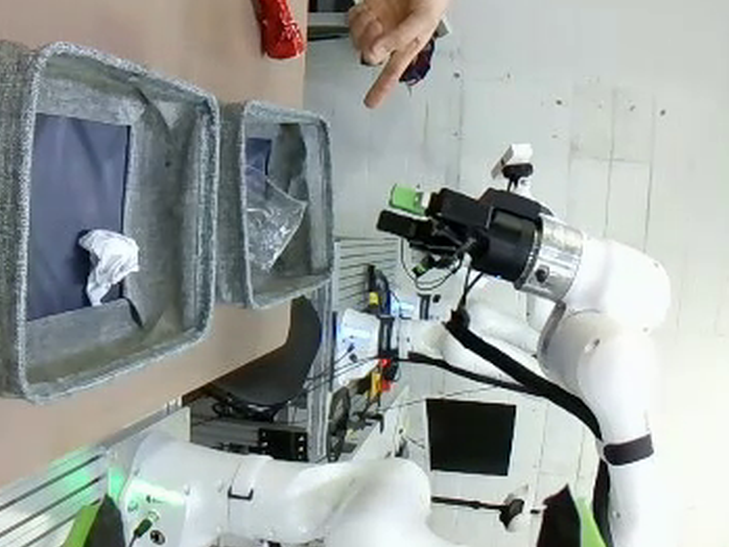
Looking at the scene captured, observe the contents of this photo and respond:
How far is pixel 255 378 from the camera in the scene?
164.1 cm

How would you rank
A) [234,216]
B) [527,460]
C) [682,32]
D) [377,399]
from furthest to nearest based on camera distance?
[527,460], [682,32], [377,399], [234,216]

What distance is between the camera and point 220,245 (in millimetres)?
753

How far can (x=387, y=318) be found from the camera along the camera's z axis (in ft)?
7.560

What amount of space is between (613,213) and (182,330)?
3.229 m

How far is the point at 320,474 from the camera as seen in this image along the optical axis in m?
0.941

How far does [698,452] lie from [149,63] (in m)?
3.604

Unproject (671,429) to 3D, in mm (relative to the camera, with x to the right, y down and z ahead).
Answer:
(1559, 758, 3557)

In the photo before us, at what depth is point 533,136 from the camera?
3.647 metres

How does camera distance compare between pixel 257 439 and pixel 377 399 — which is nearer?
pixel 257 439

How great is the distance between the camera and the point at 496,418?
9.911 ft

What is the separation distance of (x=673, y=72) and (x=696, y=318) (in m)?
1.201

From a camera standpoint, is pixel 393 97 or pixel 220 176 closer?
pixel 220 176

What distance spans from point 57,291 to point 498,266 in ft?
1.501

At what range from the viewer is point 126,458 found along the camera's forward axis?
94.0cm

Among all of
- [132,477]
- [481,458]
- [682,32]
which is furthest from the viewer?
[682,32]

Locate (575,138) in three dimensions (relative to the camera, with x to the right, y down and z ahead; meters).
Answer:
(1.039, -0.663, 3.590)

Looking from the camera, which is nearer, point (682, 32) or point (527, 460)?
point (682, 32)

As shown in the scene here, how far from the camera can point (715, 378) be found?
348.7cm

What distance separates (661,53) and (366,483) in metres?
3.216

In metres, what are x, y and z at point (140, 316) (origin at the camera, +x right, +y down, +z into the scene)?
(-0.202, 0.038, 0.665)

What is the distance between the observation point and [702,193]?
344.2cm

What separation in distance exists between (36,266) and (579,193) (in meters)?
3.360
